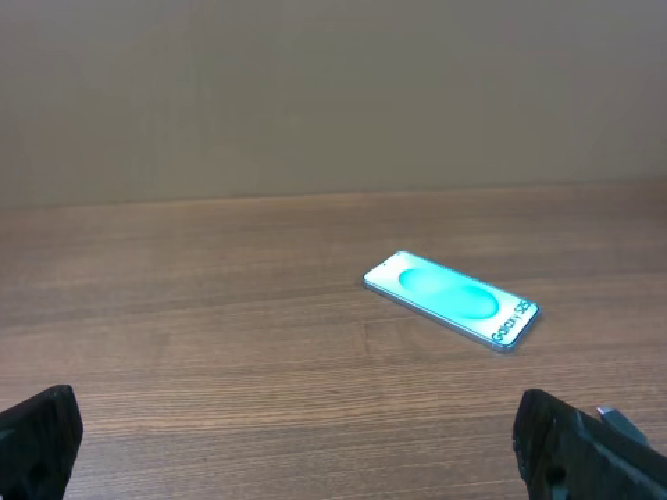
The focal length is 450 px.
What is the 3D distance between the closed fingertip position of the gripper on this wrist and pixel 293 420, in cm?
21.9

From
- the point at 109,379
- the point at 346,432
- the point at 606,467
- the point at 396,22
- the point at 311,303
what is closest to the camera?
the point at 606,467

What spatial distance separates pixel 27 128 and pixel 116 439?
0.439 m

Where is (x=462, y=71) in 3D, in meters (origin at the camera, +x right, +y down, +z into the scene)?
(0.158, -0.221, 0.567)

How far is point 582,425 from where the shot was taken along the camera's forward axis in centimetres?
7.9

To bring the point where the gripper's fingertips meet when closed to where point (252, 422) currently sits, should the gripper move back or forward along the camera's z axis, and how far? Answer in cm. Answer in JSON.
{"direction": "forward", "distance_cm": 20.1}

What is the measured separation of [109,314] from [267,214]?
23.6cm

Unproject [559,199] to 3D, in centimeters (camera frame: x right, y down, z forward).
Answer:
(29.9, -6.7, 61.6)

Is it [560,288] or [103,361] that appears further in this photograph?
[560,288]

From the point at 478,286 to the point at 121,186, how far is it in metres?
0.461

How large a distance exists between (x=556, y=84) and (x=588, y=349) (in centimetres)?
37.7

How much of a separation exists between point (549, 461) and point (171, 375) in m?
0.297

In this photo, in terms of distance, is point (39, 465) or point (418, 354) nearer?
point (39, 465)

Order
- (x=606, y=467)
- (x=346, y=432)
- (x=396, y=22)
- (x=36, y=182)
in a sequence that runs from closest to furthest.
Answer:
(x=606, y=467) < (x=346, y=432) < (x=396, y=22) < (x=36, y=182)

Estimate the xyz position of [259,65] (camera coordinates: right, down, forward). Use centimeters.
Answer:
(-8.9, -21.9, 53.1)

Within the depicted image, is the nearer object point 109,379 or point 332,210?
point 109,379

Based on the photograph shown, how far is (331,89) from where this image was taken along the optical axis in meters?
0.556

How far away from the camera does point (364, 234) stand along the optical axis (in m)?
0.525

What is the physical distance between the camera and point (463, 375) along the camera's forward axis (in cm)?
33.7

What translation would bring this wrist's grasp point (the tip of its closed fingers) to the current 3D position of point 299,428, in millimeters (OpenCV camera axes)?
(-16, 83, 198)

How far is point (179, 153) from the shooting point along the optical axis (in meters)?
0.570

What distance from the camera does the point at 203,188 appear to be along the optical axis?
23.59 inches

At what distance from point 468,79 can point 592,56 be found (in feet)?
0.516

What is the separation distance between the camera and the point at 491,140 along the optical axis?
618 mm

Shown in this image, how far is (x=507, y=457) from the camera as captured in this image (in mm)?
279

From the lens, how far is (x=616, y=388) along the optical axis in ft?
1.080

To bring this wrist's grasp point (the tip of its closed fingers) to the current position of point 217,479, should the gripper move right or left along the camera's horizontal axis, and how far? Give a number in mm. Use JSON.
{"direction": "left", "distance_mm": 62}
